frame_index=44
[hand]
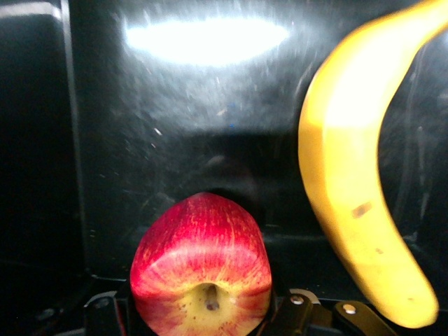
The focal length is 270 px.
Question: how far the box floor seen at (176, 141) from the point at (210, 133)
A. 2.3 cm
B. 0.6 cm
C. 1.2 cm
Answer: A.

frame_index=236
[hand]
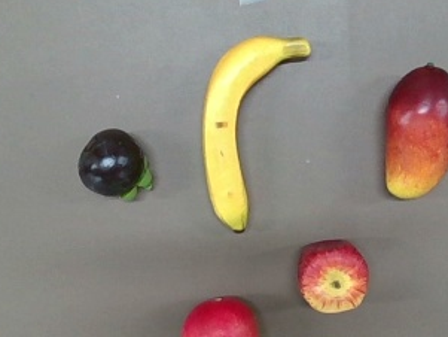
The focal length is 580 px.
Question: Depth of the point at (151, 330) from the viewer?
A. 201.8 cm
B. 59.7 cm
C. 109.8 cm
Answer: B.

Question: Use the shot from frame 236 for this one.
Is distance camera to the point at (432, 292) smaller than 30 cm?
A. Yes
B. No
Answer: B.

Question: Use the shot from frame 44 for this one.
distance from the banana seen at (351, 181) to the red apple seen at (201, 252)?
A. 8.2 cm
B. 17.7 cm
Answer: A.

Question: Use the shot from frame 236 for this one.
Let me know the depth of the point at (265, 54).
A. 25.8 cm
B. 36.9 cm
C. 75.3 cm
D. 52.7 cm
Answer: D.

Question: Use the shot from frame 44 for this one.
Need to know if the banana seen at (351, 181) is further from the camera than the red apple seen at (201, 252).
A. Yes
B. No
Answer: A.

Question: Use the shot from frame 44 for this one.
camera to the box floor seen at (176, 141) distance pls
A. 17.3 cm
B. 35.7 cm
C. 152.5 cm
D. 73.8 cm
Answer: A.

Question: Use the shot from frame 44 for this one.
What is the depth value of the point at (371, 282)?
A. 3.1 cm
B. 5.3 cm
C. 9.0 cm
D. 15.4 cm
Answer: D.

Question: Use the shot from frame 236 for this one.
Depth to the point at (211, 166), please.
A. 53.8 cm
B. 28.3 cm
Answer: A.

